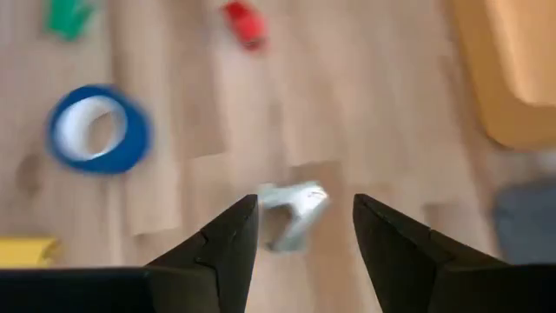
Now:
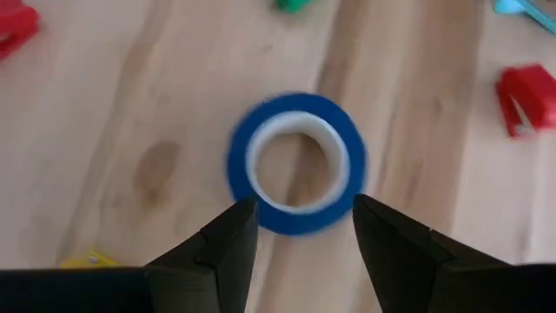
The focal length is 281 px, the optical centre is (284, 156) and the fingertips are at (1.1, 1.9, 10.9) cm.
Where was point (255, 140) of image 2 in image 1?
[64, 127]
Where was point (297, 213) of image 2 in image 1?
[103, 154]
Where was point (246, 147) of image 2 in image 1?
[54, 133]
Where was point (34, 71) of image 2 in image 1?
out of view
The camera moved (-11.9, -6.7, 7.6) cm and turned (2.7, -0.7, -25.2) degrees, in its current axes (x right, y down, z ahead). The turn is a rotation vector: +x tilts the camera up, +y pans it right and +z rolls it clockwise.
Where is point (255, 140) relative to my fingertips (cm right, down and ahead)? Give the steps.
Same point in image 1: (64, 127)
Lens distortion: small
With the camera's turn undone = (64, 127) rotated by (-2.7, 0.7, 25.2) degrees = (102, 52)
Parallax in x = 102 - 255 = -153 px
Pixels from centre = 102 - 284 = -182 px
Depth = (focal length * move right - pixels from centre * move ahead) / parallax = (281 * (-11.9) - (-182) * 7.6) / (-153) = (-3343.9 - (-1383.2)) / (-153) = -1960.7 / (-153) = 12.8 cm
Right of the camera = (x - centre x) * depth / focal length = (255 - 284) * 12.8 / 281 = -1.3 cm
Down from the camera = (y - centre y) * depth / focal length = (140 - 156) * 12.8 / 281 = -0.7 cm
Offset = (right, down, depth) - fingertips = (-1.3, -0.7, 12.8) - (1.1, 1.9, 10.9) = (-2.4, -2.6, 1.9) cm
Would closing now pinch that exact spot? no
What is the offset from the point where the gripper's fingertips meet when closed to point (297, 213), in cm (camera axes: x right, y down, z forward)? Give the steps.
Same point in image 1: (103, 154)
Lens distortion: small
With the camera's turn undone = (103, 154) rotated by (-2.7, 0.7, 25.2) degrees = (124, 92)
Parallax in x = 124 - 297 = -173 px
Pixels from centre = 124 - 284 = -160 px
Depth = (focal length * move right - pixels from centre * move ahead) / parallax = (281 * (-11.9) - (-160) * 7.6) / (-173) = (-3343.9 - (-1216)) / (-173) = -2127.9 / (-173) = 12.3 cm
Right of the camera = (x - centre x) * depth / focal length = (297 - 284) * 12.3 / 281 = 0.6 cm
Down from the camera = (y - centre y) * depth / focal length = (213 - 156) * 12.3 / 281 = 2.5 cm
Offset = (right, down, depth) - fingertips = (0.6, 2.5, 12.3) - (1.1, 1.9, 10.9) = (-0.5, 0.6, 1.4) cm
Would closing now pinch that exact spot? maybe
